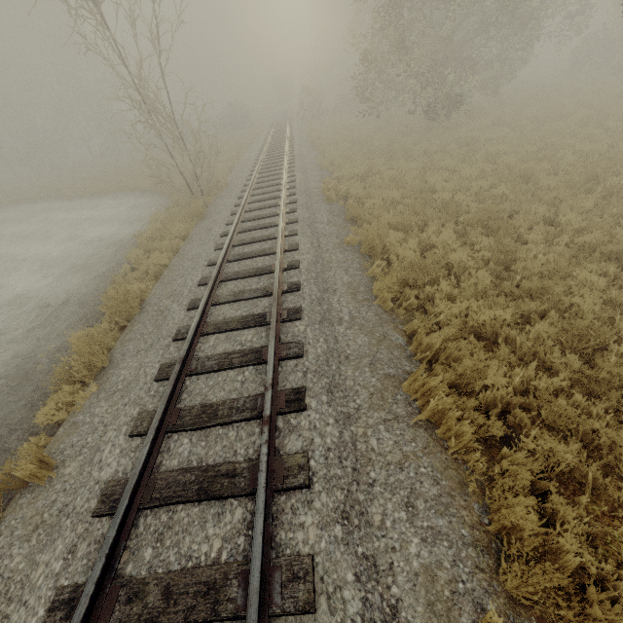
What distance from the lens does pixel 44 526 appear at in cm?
371

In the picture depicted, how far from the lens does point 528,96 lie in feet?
70.5

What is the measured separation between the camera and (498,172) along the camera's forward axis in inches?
425

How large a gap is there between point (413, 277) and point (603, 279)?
3.34 metres

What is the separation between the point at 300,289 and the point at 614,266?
6252 millimetres

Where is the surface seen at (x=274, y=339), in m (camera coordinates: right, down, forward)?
(-0.62, 0.46, 5.12)

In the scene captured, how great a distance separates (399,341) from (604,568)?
10.8ft

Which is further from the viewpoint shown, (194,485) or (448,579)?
(194,485)

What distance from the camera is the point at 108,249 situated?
1316 cm

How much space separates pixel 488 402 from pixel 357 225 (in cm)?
700

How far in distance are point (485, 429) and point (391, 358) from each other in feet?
5.09

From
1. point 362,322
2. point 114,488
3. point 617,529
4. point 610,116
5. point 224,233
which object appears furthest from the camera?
point 610,116

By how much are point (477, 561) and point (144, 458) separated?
3.69m

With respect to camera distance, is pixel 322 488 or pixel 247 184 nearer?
pixel 322 488

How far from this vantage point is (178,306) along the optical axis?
7.04 metres

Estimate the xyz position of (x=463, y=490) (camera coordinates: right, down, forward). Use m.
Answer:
(1.66, 1.95, 3.40)

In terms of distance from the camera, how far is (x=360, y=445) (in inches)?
151

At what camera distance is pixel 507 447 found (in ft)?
13.3

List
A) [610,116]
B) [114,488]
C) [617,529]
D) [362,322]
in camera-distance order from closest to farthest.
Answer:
[617,529] < [114,488] < [362,322] < [610,116]

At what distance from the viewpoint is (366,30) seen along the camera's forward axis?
26062mm

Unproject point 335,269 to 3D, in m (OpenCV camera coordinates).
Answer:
(0.56, -1.00, 7.37)

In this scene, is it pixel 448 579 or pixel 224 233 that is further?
pixel 224 233
